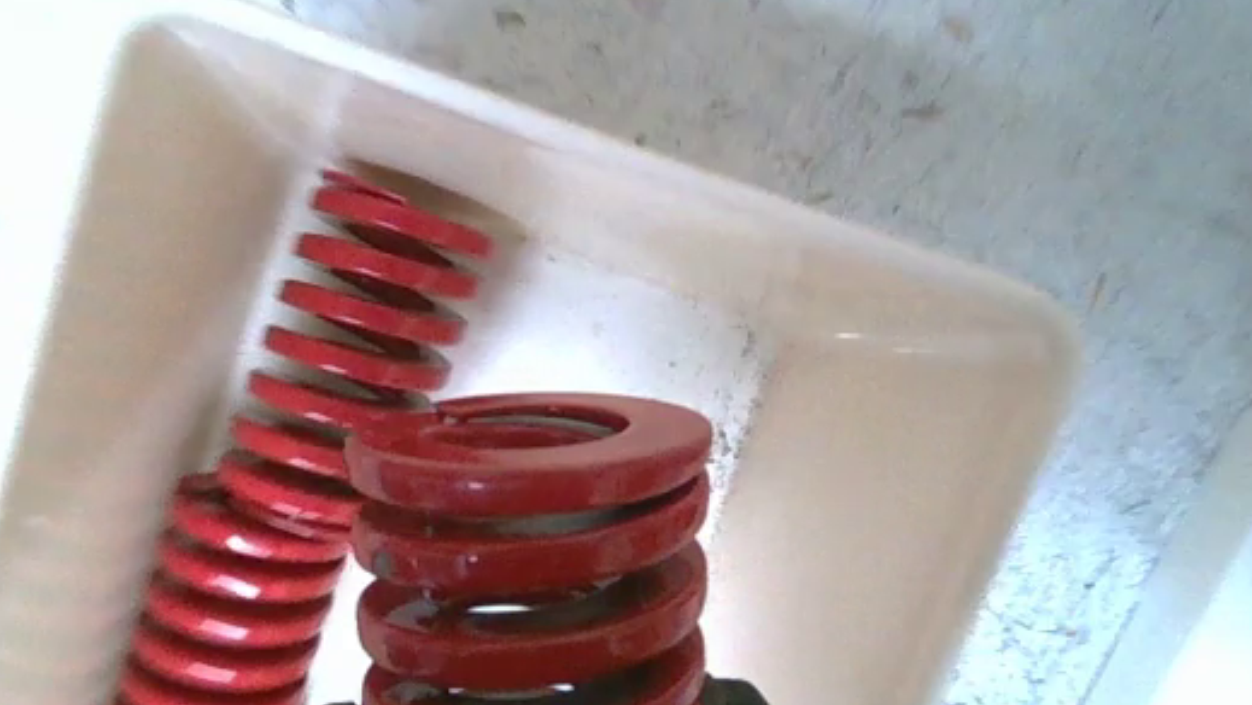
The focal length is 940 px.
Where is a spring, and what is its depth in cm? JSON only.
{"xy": [529, 525], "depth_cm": 7.5}
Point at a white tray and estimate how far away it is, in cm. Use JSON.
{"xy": [218, 138], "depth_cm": 12.2}
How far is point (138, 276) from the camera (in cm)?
11.5
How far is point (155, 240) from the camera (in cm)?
11.5
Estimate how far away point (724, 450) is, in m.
0.171
